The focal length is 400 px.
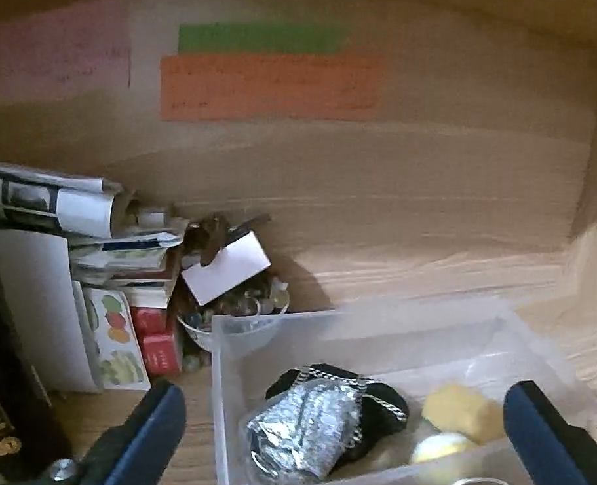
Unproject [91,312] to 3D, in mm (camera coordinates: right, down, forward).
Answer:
(-165, 52, 286)

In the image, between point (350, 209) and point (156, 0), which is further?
point (350, 209)

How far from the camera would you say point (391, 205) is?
42.3 centimetres

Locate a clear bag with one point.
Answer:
[303, 443]

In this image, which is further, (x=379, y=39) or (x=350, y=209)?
(x=350, y=209)

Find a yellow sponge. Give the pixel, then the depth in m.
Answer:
(467, 413), 0.258 m

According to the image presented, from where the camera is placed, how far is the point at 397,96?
14.74 inches

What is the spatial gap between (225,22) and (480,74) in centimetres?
26.4

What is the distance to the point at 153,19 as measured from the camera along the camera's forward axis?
30.6cm

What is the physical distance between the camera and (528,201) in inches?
17.66

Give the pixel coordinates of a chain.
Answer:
(394, 411)

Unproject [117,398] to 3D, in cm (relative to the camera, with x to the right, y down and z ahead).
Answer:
(-16.4, 13.4, 31.2)

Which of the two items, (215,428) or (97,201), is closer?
(215,428)

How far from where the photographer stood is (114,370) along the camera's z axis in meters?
0.31

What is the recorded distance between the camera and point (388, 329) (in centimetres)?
33.2

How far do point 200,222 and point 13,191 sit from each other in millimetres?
190

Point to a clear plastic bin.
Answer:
(228, 413)

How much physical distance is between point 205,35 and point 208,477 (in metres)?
0.36

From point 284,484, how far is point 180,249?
20.6 centimetres

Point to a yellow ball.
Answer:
(441, 449)

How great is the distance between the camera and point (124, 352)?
1.000 feet

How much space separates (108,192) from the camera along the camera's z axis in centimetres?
24.8
